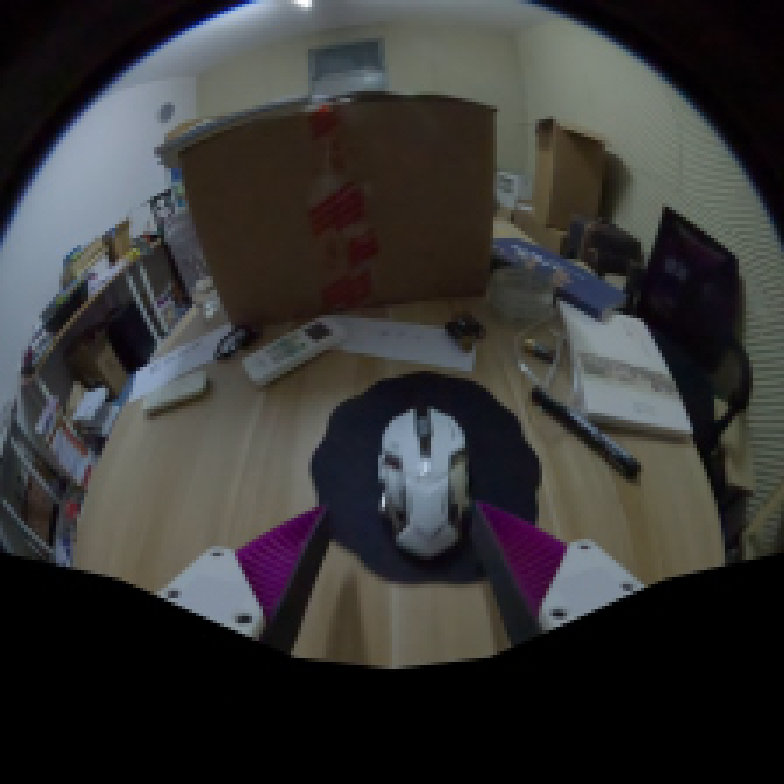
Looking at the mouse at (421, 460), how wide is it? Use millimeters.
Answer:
About 61 mm across.
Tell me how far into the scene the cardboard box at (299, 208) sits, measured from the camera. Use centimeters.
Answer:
Looks like 31.8 cm.
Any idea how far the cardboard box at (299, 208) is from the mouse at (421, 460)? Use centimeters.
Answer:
It comes to 32.4 cm.
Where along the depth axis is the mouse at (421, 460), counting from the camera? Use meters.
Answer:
Somewhere near 0.219 m.
